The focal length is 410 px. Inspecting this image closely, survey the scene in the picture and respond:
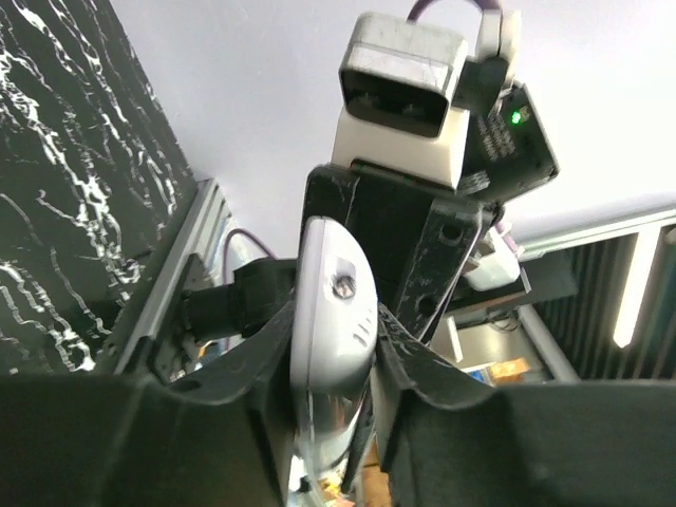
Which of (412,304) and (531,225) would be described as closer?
(412,304)

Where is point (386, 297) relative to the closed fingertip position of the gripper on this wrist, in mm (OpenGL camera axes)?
(22, 2, -32)

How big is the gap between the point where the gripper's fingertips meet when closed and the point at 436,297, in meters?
0.05

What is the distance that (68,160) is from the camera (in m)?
0.36

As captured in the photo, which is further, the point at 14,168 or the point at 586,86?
the point at 586,86

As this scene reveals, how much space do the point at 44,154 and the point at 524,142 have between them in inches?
14.05

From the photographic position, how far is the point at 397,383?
0.07m

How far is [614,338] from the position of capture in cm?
302.8

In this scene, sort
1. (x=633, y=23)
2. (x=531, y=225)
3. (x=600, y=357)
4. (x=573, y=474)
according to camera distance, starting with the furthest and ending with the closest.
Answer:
(x=600, y=357)
(x=531, y=225)
(x=633, y=23)
(x=573, y=474)

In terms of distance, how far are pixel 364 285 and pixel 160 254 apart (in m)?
0.44

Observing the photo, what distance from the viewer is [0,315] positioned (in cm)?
26.0

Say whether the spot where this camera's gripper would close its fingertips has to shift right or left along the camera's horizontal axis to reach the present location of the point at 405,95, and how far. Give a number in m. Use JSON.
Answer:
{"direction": "right", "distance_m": 0.026}

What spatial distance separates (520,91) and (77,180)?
0.36 meters

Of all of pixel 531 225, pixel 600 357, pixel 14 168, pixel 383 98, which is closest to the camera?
pixel 383 98

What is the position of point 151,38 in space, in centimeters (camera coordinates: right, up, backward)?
(-26.6, 31.0, -57.7)

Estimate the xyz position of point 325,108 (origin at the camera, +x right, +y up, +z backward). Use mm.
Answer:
(-22, 239, -657)

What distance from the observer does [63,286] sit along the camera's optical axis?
12.51 inches

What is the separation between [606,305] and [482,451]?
3.62 meters

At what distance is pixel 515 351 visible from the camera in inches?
151.77

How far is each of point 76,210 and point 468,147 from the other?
1.066ft

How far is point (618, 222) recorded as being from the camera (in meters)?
0.82

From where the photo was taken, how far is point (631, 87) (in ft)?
2.19

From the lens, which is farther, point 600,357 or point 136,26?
point 600,357

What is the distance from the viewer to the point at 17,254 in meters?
0.28

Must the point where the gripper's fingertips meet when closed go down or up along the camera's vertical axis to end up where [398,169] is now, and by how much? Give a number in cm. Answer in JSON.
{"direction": "up", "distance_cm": 5.9}

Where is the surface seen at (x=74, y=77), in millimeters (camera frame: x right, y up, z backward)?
(-257, 174, -394)

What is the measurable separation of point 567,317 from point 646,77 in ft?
10.95
